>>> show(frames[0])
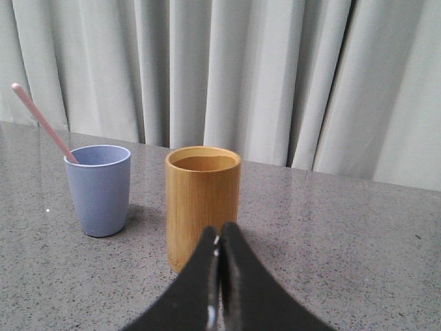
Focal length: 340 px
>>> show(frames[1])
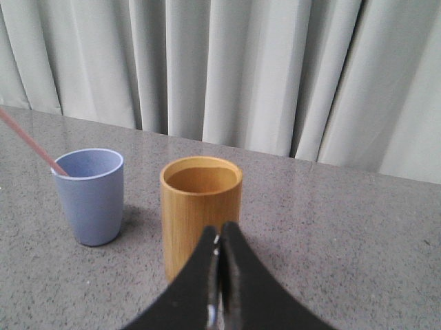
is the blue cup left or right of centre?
left
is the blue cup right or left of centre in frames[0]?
left
